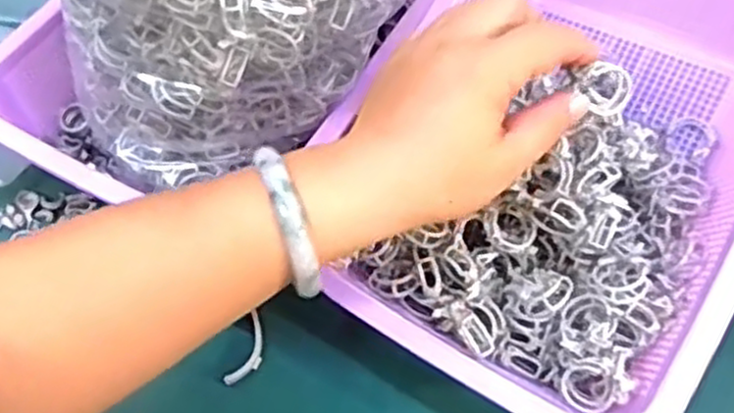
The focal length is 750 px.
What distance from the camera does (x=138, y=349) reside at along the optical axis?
1.016 ft

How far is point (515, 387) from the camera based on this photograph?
1.238 feet

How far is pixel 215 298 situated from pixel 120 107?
16.1 centimetres

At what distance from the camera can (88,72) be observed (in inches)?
15.79

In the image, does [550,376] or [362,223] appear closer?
[362,223]

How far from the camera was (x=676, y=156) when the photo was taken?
0.439 meters

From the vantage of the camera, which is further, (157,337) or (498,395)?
(498,395)

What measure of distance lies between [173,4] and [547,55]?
6.39 inches

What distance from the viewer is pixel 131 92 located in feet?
1.300

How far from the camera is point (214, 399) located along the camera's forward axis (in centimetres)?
40.9

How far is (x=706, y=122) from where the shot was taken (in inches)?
17.67

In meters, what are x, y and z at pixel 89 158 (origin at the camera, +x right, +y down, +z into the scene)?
(-0.187, -0.032, 0.485)

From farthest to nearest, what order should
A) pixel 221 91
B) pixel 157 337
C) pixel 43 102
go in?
pixel 43 102, pixel 221 91, pixel 157 337

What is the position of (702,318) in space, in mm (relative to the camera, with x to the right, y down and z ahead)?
(148, 49, 362)

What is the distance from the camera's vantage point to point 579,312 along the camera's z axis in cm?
38.7

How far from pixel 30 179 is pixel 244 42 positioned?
0.725 feet

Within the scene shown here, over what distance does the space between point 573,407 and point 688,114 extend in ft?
0.617

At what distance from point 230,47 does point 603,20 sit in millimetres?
247

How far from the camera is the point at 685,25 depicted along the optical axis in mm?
455

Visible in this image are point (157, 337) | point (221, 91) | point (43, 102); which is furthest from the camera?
point (43, 102)

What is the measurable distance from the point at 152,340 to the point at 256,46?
0.147 m

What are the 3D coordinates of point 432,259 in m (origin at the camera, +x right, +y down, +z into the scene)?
(0.032, 0.027, 0.395)
